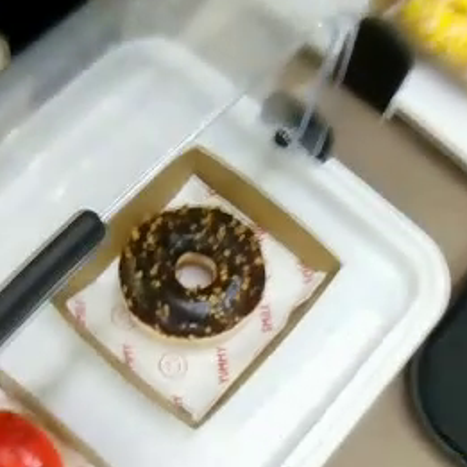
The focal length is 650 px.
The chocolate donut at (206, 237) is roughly 9.0 cm across.
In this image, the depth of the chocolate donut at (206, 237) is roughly 40.7 cm.
